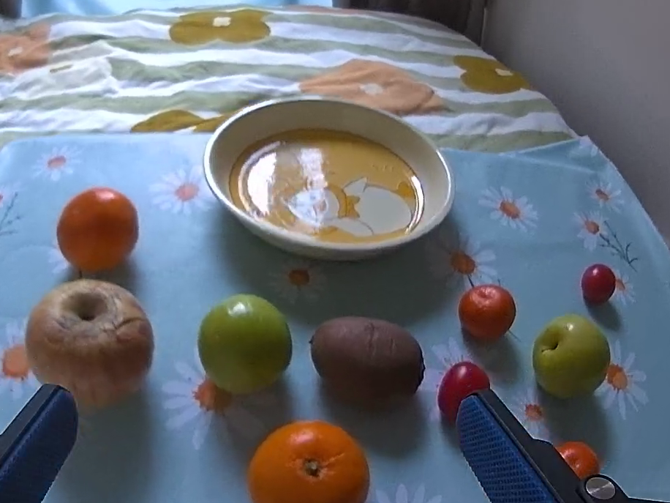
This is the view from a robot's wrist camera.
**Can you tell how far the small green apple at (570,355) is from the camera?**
22.2 cm

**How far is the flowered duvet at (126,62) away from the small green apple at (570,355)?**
101.1 cm

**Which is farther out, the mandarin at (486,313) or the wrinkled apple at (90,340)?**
the mandarin

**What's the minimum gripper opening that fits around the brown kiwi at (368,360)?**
6.0 cm

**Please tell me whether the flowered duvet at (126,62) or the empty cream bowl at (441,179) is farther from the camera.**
the flowered duvet

